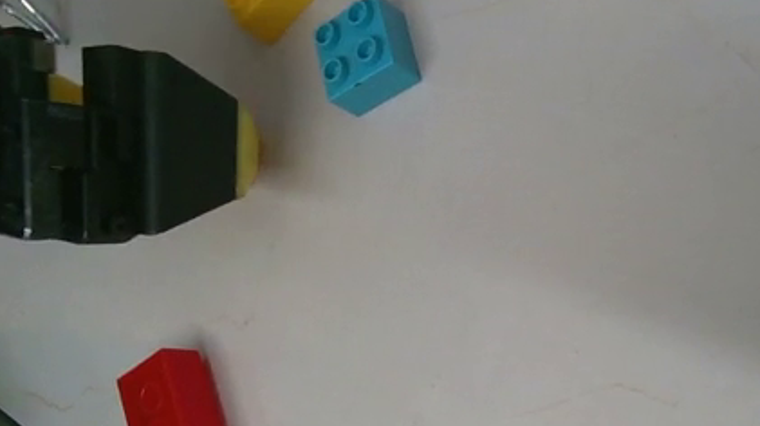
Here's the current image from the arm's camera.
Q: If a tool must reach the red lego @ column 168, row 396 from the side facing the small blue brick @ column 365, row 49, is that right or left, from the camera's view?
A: Right.
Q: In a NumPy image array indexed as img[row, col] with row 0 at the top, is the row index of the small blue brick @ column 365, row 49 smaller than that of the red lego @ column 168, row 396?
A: Yes.
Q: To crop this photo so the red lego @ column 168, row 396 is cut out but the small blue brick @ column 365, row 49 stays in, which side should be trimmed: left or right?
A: Left.
